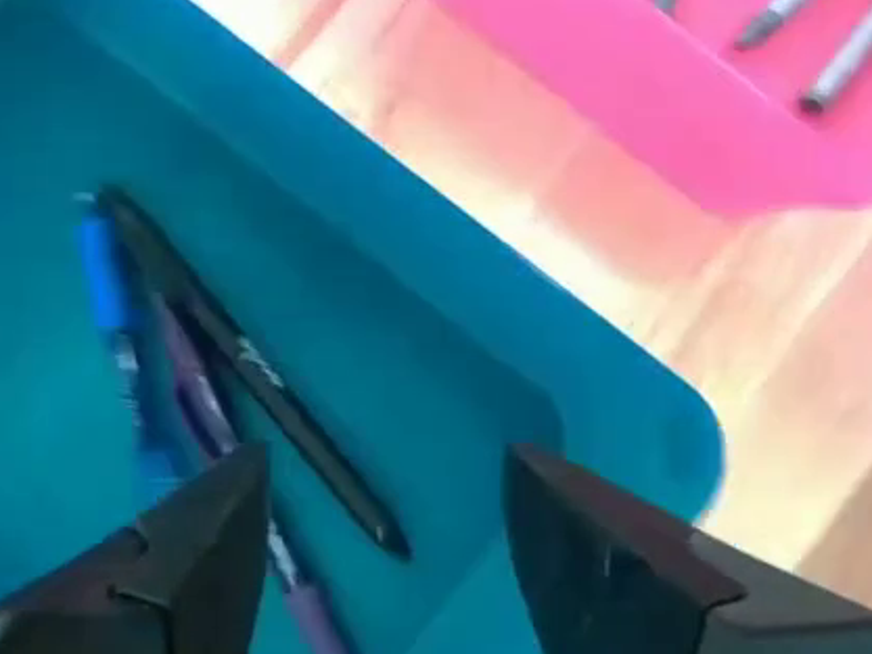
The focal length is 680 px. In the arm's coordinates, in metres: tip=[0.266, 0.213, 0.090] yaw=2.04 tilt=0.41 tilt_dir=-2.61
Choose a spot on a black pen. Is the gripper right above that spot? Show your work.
Black pen: pixel (168, 274)
Where the gripper would land: (380, 438)
Error right in the picture ≈ -0.067 m
Error up in the picture ≈ 0.052 m
Picture right, in the arm's axes = (cos(yaw), sin(yaw)) = (cos(2.04), sin(2.04)) = (-0.452, 0.892)
Picture up, in the arm's axes = (-sin(yaw), cos(yaw)) = (-0.892, -0.452)
Move = error right · picture right + error up · picture up = -0.067 · (-0.452, 0.892) + 0.052 · (-0.892, -0.452) = (-0.016, -0.083) m
Target = tip + move = (0.266, 0.213) + (-0.016, -0.083) = (0.250, 0.130) m
Distance to move = √((-0.016)² + (-0.083)²) = 0.085 m
Lined up (within 0.02 m)? 0.085 ≥ 0.02, so no
